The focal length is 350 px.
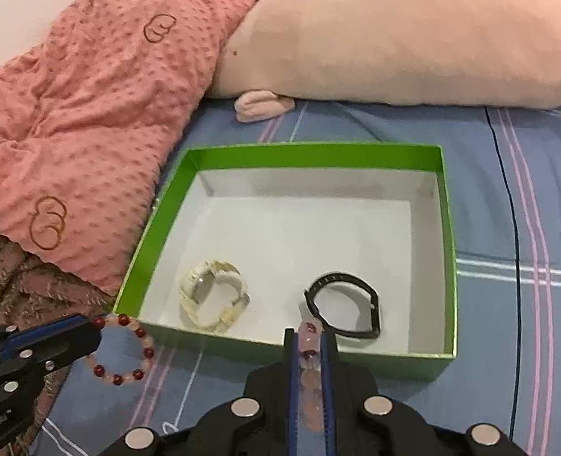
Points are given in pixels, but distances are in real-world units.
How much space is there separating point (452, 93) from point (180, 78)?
15.11 inches

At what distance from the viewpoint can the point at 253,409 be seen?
3.00 inches

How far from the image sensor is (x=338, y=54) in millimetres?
421

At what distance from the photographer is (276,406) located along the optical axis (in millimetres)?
80

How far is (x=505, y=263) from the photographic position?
0.958 ft

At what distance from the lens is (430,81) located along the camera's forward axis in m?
0.397

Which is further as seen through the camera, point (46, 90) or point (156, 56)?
point (156, 56)

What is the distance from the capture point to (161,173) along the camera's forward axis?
1.550ft

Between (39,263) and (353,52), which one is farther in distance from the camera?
(353,52)

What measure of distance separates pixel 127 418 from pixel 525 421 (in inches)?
14.47

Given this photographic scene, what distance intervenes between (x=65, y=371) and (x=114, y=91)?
365 mm

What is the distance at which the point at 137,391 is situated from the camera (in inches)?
11.81

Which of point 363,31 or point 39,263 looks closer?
point 39,263

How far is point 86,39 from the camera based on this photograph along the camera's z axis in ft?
1.327

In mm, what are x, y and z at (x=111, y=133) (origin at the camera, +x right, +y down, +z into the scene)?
(-231, -131, 423)

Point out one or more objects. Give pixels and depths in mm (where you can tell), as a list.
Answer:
- cream watch (213, 298): 343 mm
- black watch (345, 304): 308 mm
- pale pink-purple bead bracelet (309, 368)
- red-and-pink bead bracelet (121, 351)
- green box (449, 244): 247 mm

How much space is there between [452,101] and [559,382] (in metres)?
0.381

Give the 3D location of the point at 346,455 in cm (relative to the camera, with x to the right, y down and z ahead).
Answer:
(1.4, 5.0, 6.4)
